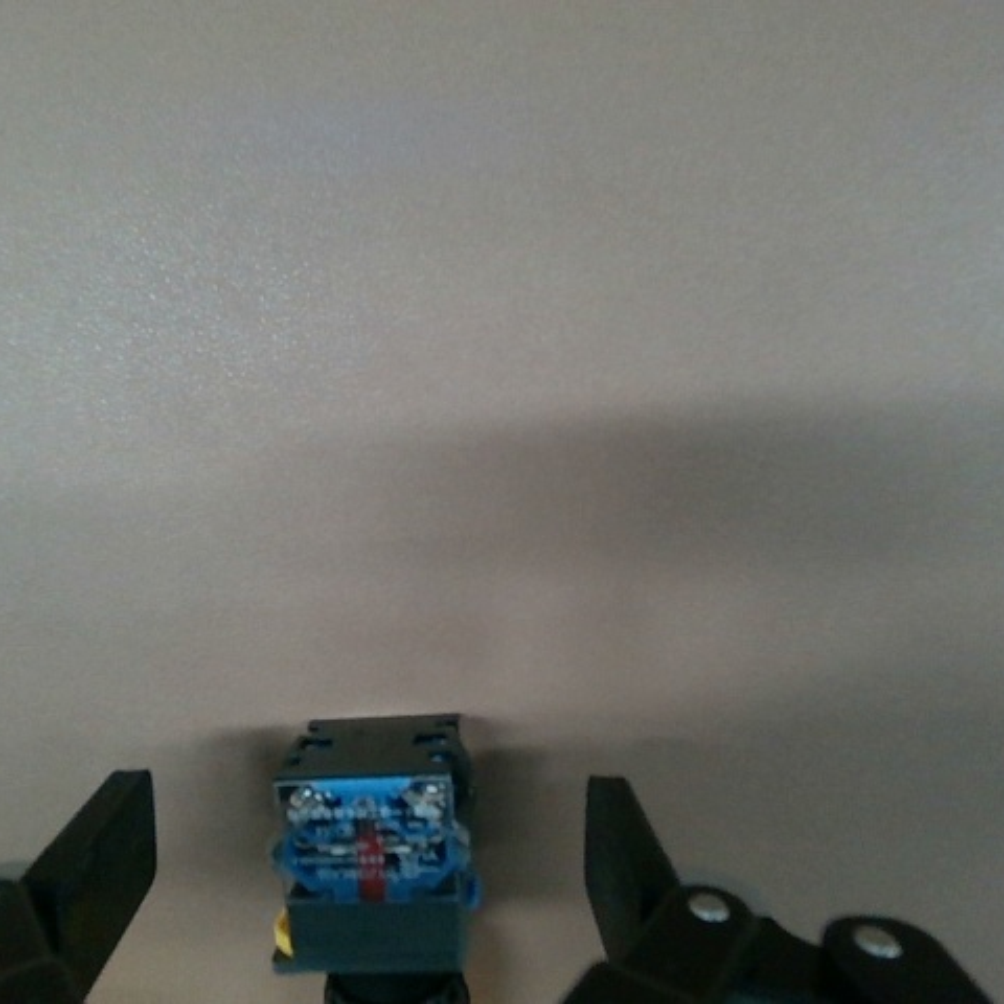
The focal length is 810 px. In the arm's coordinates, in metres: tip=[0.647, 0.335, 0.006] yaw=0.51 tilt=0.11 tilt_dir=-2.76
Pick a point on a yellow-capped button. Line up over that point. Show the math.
Yellow-capped button: at (371, 850)
Going straight down, the gripper lands at: (376, 799)
Error right in the image: about 0.003 m
Error up in the image: about 0.001 m
Image right, in the arm's axes = (cos(yaw), sin(yaw)) = (cos(0.51), sin(0.51)) = (0.873, 0.488)
Image up, in the arm's axes = (-sin(yaw), cos(yaw)) = (-0.488, 0.873)
Move = error right * image right + error up * image up = 0.003 * (0.873, 0.488) + 0.001 * (-0.488, 0.873) = (0.002, 0.002) m
Target = tip + move = (0.647, 0.335) + (0.002, 0.002) = (0.649, 0.337) m
Distance to move = sqrt(0.002^2 + 0.002^2) = 0.003 m
Lined up to begin with (within 0.02 m)? 0.003 < 0.02, so yes
